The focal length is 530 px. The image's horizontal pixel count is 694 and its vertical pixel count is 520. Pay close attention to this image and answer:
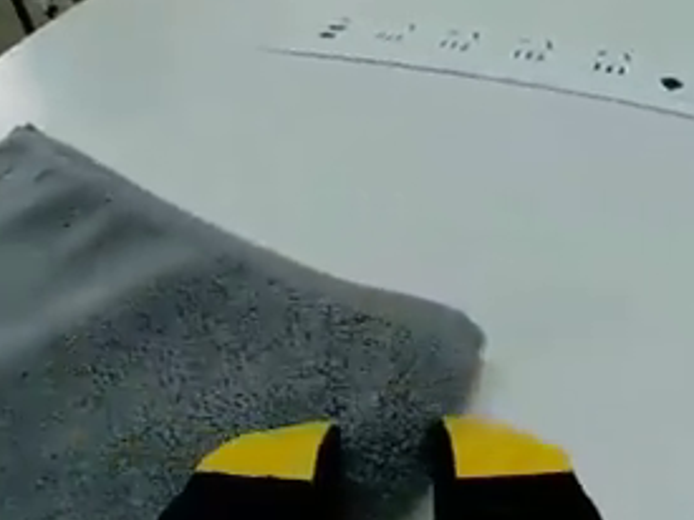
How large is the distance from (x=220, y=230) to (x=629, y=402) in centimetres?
15.5

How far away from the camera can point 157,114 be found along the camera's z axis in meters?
0.293

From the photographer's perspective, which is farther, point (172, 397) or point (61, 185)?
point (61, 185)

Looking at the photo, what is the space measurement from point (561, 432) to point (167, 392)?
113mm

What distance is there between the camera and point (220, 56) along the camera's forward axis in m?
0.326

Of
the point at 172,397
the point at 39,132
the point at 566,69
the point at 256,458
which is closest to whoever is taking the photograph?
the point at 256,458

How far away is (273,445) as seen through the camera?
9.8 cm

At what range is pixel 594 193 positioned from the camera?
175 millimetres

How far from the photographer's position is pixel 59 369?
0.554ft

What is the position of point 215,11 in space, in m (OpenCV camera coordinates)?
(-0.111, -0.203, 0.398)

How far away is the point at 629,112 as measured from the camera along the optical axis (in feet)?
0.651

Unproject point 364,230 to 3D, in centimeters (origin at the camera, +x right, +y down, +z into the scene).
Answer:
(0.6, -1.0, 19.1)

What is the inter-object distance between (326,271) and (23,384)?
121 mm

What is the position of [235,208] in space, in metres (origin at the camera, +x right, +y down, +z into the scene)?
(-0.046, -0.021, 0.217)

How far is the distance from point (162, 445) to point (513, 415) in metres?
0.098

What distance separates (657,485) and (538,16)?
0.850ft

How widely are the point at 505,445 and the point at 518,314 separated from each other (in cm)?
6.4

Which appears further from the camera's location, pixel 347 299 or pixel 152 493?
pixel 347 299

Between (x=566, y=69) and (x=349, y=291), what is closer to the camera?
(x=349, y=291)

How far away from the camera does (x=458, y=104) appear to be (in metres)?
0.229

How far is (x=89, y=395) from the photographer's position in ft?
0.522

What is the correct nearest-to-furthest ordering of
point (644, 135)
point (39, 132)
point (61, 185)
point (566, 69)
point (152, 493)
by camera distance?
point (152, 493) → point (644, 135) → point (566, 69) → point (61, 185) → point (39, 132)

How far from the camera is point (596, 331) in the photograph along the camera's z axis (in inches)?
5.58
